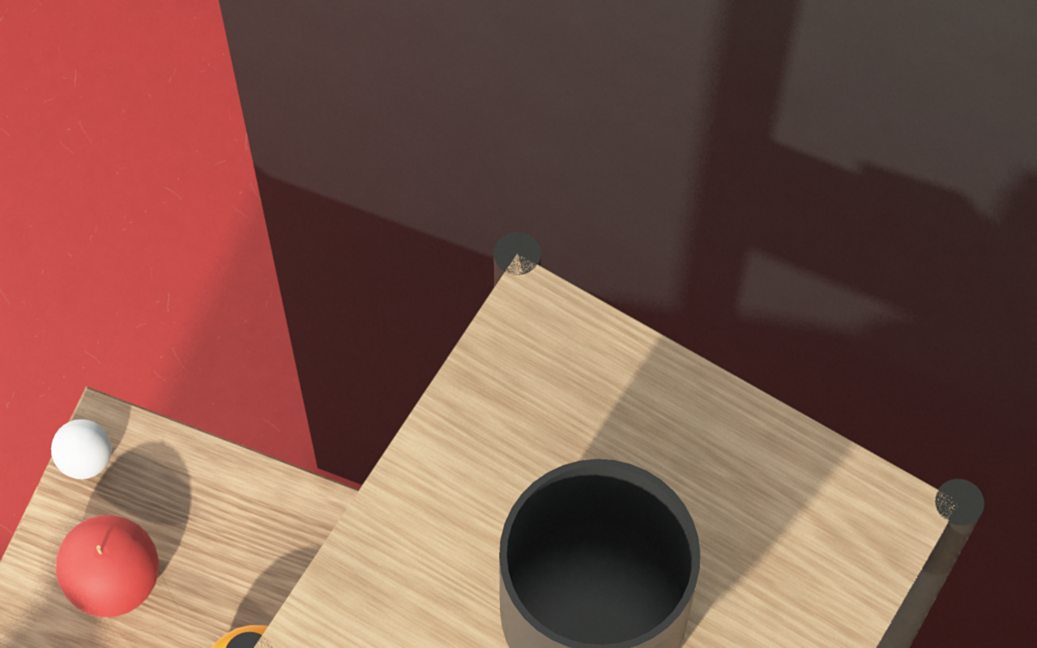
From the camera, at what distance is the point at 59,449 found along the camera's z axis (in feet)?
5.750

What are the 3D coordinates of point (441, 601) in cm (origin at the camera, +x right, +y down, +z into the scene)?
(-3.2, 11.7, 110.9)

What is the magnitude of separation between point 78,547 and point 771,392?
62.1 centimetres

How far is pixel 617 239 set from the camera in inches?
75.89

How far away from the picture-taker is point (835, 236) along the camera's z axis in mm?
1785

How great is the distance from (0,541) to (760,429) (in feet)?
5.629

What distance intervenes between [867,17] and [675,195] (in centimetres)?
33.6

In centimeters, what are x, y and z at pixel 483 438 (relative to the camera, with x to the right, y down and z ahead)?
(-1.5, 4.9, 113.6)

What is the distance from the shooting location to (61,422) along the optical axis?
2.769 m

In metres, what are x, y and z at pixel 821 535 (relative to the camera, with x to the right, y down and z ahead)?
(0.129, 0.090, 1.120)

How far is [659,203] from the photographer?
1.845m

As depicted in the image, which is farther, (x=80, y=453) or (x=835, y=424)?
(x=835, y=424)

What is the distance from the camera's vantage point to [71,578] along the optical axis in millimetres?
1700

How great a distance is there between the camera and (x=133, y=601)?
171.0cm

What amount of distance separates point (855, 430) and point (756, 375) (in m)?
0.095

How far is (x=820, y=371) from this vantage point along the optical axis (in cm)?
200.4

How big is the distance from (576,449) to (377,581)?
0.103 m

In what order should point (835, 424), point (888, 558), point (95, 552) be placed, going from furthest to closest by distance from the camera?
point (835, 424), point (95, 552), point (888, 558)

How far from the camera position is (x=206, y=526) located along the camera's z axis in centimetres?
176.9

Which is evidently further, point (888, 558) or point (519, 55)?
point (519, 55)

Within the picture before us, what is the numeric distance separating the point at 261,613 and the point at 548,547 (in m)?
0.667

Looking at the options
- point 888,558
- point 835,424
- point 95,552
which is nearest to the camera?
point 888,558
